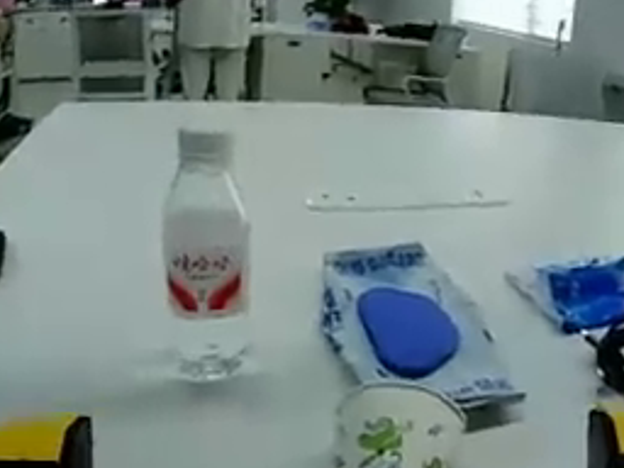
The real width of the bottle is roughly 50mm.
The distance of the cup @ (398, 430) from the bottle @ (203, 220) is about 158mm.
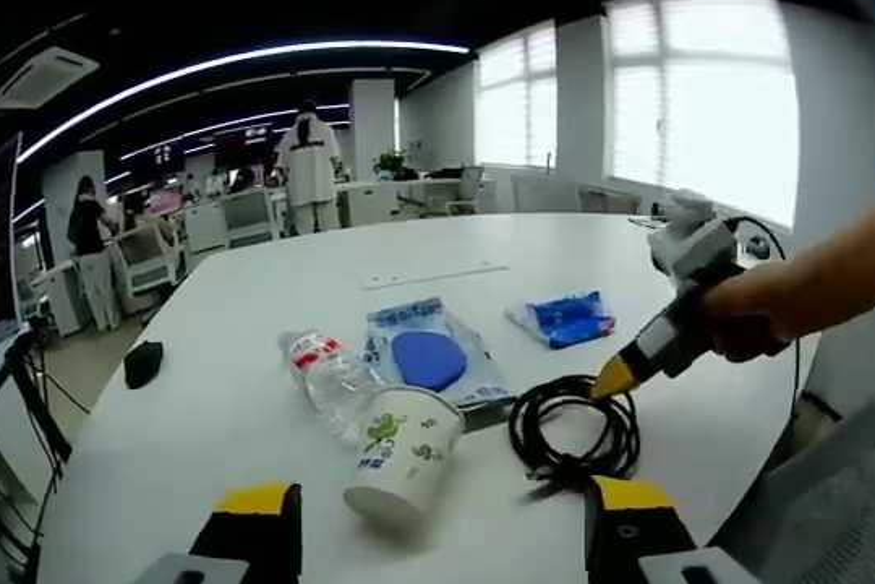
The real width of the white paper cup is roughly 57mm.
The distance of the white paper cup @ (412, 427) from the small blue packet @ (574, 320) is about 318mm.
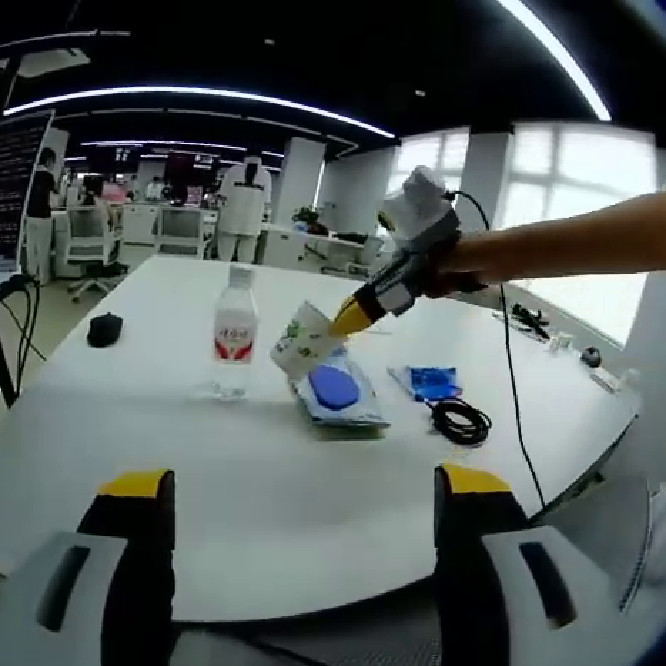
The real width of the cup @ (305, 342) is roughly 56mm.
The distance of the bottle @ (236, 307) from the cup @ (305, 342) is about 91mm.
